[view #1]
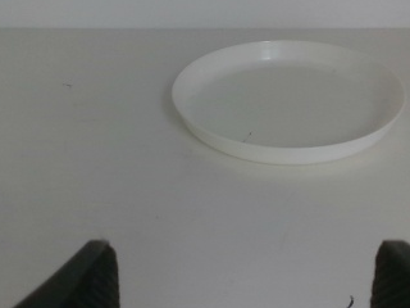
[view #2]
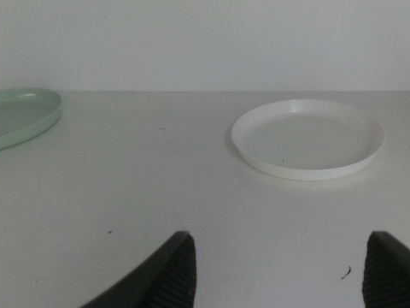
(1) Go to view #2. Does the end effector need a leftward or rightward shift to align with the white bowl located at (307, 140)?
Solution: right
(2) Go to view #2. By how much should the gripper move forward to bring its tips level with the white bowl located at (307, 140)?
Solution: 0.360 m
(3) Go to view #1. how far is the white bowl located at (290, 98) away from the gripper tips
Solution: 0.380 m
